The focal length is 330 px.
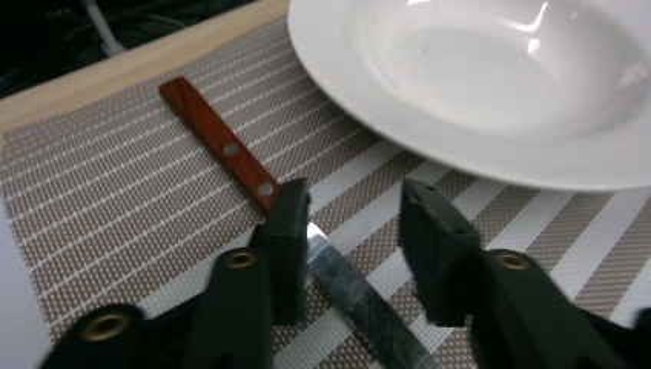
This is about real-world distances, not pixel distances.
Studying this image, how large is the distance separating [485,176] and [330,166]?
68mm

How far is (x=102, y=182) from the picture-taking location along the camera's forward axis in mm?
149

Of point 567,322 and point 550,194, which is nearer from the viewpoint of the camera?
point 567,322

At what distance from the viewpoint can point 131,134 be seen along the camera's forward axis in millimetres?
165

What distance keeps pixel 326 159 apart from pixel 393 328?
0.259 ft

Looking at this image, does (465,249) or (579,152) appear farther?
(579,152)

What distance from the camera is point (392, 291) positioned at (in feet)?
0.411

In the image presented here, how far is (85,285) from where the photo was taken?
4.88 inches

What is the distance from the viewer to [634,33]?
177 mm

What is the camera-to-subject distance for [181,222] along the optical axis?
0.139m

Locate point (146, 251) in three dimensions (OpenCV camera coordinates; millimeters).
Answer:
(-71, 26, 131)

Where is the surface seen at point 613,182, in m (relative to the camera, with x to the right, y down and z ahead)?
(0.097, -0.001, 0.112)

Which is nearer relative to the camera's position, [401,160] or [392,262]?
[392,262]

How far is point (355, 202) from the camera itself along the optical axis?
14.6 centimetres

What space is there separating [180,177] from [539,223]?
0.525 ft

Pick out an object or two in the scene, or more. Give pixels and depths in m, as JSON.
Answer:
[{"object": "striped placemat", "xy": [115, 191], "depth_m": 0.146}, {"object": "white plate", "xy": [493, 85], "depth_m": 0.183}]

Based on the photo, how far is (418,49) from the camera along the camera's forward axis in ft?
0.646

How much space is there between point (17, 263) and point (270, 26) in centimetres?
19.6
